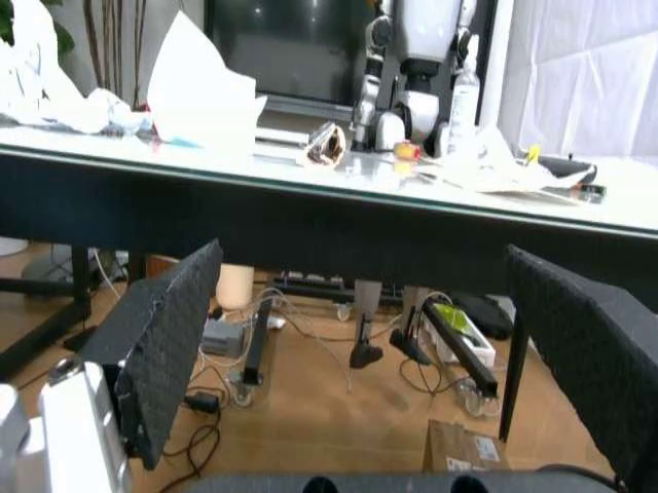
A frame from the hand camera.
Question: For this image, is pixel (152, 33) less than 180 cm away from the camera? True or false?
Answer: False.

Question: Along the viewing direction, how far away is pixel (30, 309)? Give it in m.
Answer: 1.66 m.

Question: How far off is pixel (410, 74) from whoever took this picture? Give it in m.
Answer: 1.11 m.

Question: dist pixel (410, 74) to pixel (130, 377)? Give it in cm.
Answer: 118 cm.

